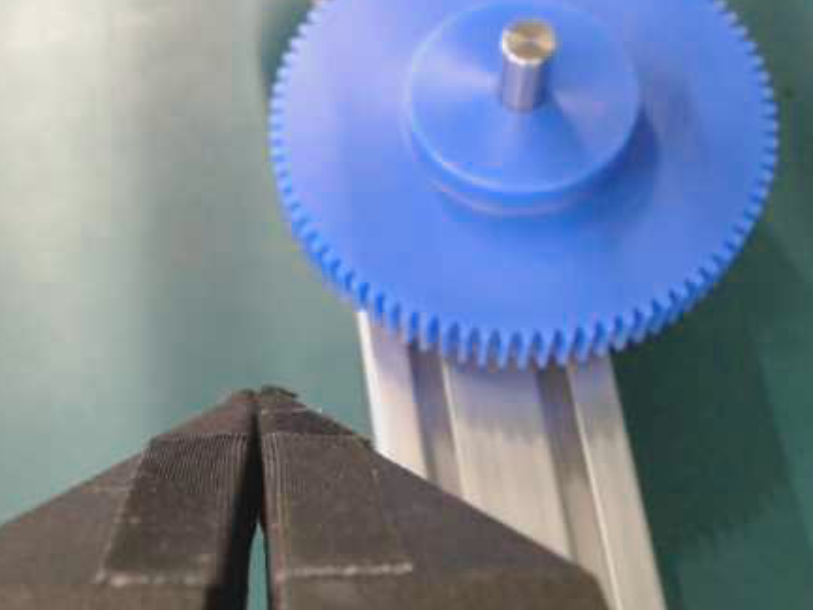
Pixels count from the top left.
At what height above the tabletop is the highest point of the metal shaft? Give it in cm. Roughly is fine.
Roughly 8 cm.
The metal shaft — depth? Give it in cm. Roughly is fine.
Roughly 27 cm.
